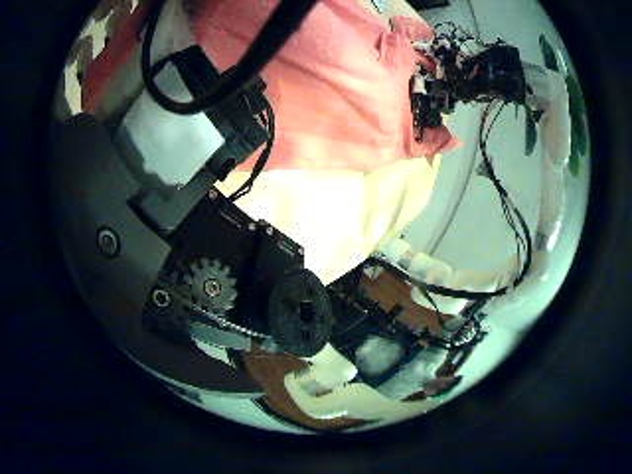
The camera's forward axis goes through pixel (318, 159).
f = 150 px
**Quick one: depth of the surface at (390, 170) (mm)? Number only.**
333

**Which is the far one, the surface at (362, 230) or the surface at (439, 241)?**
surface at (439, 241)

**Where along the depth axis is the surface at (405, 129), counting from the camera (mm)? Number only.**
301

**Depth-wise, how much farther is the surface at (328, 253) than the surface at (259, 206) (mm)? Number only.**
120

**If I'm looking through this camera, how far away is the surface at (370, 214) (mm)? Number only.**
344

